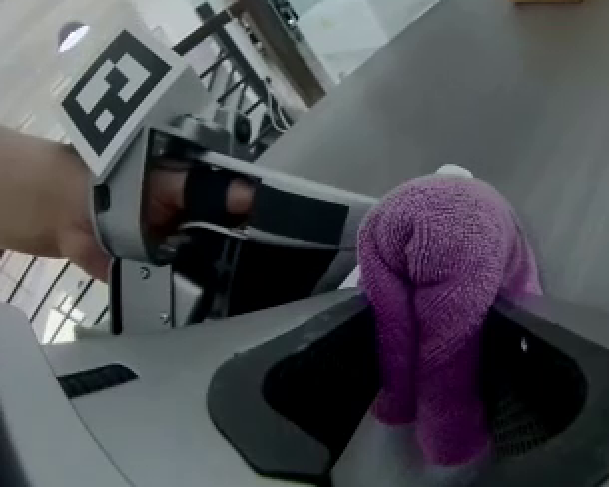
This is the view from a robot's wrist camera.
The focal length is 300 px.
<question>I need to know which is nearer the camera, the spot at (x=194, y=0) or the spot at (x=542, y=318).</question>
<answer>The spot at (x=542, y=318)</answer>
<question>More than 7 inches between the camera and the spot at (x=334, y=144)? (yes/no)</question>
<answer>Yes</answer>
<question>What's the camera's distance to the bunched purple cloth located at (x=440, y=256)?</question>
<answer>3.3 inches</answer>
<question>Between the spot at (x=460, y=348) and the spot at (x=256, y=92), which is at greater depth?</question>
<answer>The spot at (x=256, y=92)</answer>
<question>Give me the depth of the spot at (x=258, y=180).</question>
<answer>5.4 inches</answer>
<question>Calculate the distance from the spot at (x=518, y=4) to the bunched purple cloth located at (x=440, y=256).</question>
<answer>16.5 inches</answer>
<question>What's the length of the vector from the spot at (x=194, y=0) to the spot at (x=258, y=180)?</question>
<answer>176.4 inches</answer>
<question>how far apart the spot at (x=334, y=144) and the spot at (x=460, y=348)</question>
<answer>10.7 inches</answer>
